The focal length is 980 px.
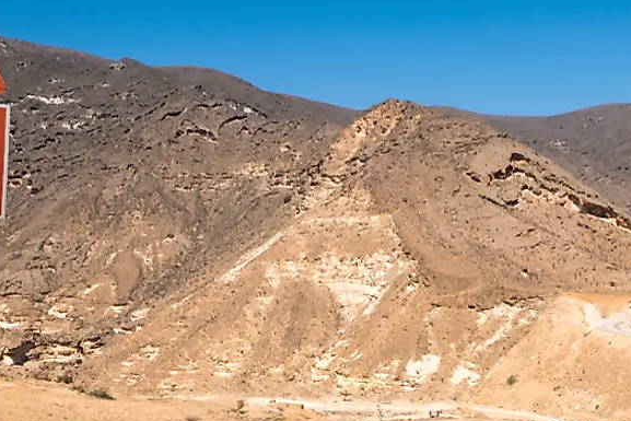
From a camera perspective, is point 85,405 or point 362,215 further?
point 362,215

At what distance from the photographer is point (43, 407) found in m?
20.4

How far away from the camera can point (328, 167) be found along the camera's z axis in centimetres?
6907

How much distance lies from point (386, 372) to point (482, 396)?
5287 mm

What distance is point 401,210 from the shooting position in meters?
59.3

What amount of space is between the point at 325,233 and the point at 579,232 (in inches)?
667

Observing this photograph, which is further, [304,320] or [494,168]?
[494,168]

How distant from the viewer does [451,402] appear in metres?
46.0

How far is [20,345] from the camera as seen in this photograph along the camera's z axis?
62.1 meters

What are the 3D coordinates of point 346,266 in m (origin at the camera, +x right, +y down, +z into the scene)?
(1.80, 3.23, 56.85)

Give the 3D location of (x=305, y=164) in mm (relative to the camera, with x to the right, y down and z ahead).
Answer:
(-758, -3667, 77748)

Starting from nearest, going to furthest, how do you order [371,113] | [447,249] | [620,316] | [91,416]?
[91,416] → [620,316] → [447,249] → [371,113]

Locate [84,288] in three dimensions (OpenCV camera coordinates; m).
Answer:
(-18.81, 6.31, 80.92)

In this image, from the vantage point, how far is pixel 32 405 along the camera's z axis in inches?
808

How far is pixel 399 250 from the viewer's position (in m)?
56.3

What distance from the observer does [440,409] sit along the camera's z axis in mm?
44214

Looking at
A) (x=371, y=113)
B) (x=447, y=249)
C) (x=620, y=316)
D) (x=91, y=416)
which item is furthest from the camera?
(x=371, y=113)

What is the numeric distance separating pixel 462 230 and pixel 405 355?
1262cm

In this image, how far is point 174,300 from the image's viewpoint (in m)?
61.2

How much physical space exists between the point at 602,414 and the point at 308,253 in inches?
877

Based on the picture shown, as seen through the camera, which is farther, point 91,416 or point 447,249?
point 447,249

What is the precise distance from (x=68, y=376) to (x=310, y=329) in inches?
503

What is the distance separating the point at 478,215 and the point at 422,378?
51.2 feet
